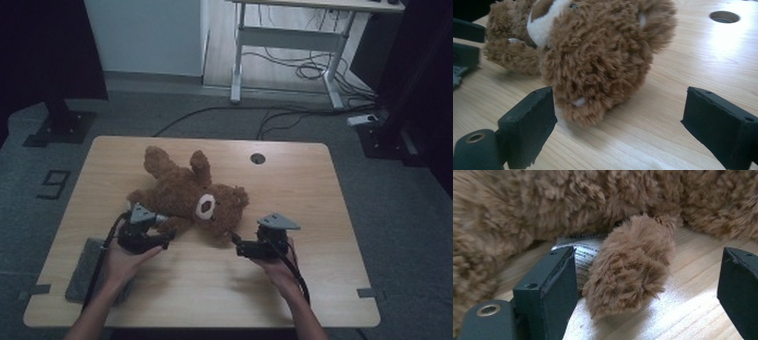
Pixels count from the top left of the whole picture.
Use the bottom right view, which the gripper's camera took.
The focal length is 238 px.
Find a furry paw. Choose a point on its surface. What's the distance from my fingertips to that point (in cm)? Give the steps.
Where the fingertips would meet: pixel (644, 257), depth ≈ 10.8 cm
Furry paw: pixel (631, 267), depth ≈ 11.3 cm
Ahead = object depth - fingertip depth = 11.3 - 10.8 = 0.5 cm
Right of the fingertips ≈ -0.6 cm
Down from the fingertips ≈ 0.5 cm
Distance = sqrt(ahead^2 + right^2 + down^2) = sqrt(0.5^2 + (-0.6)^2 + 0.5^2) = 0.9 cm
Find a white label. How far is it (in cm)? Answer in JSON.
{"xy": [584, 247], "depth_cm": 14.5}
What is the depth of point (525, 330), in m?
0.073
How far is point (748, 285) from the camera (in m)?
0.086
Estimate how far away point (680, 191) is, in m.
0.159
